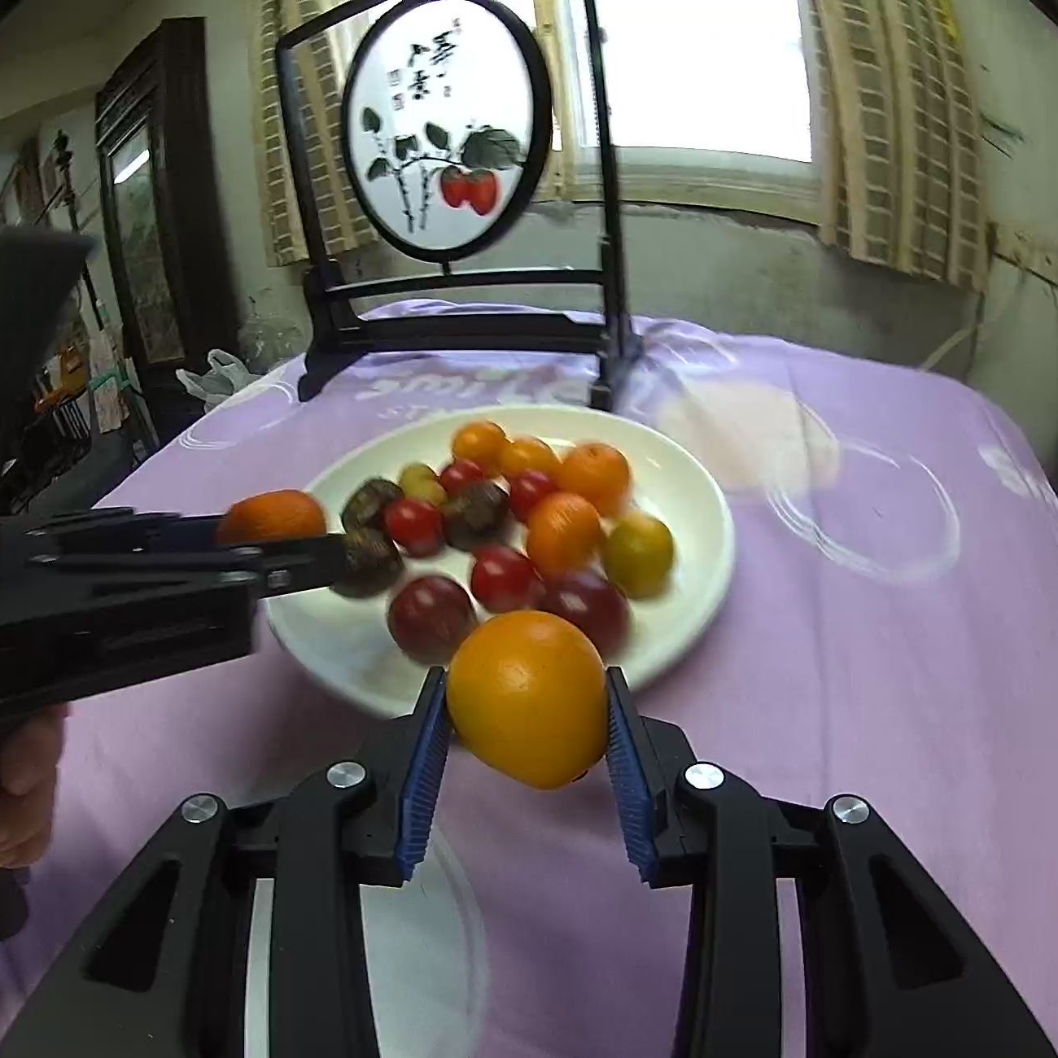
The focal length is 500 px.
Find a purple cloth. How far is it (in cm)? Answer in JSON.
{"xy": [915, 644], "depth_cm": 20.0}
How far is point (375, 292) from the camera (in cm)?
47.8
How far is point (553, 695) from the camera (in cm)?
10.1
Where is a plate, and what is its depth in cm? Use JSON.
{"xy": [336, 637], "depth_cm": 24.3}
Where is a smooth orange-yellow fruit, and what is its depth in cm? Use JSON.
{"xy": [526, 681], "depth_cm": 10.2}
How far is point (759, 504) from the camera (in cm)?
29.2
